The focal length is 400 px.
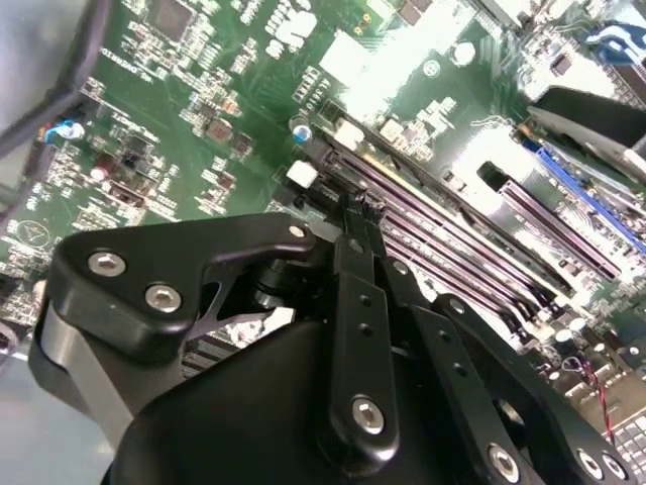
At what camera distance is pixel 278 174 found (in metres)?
0.16

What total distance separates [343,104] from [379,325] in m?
0.09

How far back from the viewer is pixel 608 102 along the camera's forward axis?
0.10m

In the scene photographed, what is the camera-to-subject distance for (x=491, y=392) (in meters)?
0.10

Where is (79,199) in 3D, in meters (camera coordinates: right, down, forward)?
(-0.094, -0.015, 0.154)

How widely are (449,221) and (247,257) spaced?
0.11 meters

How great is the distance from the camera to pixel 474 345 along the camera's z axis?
0.11 meters

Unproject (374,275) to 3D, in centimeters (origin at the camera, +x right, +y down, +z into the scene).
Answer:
(1.7, 1.1, 12.4)

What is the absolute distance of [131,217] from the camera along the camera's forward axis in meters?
0.16

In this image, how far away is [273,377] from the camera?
0.07 meters

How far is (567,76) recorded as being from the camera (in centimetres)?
14.8

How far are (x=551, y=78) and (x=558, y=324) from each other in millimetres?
132

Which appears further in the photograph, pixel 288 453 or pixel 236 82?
pixel 236 82

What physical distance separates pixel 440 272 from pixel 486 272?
0.02 meters

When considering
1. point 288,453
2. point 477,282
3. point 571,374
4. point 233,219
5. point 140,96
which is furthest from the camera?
point 571,374

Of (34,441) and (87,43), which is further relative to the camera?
(34,441)

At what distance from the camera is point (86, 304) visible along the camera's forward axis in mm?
69

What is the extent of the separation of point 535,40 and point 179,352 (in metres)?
0.15

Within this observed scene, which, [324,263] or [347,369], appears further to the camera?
[324,263]

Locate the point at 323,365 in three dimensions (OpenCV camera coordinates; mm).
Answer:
(0, 24, 76)

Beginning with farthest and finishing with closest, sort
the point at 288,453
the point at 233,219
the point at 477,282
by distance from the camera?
the point at 477,282 → the point at 233,219 → the point at 288,453

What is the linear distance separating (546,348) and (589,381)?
0.03m

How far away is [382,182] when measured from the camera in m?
0.16
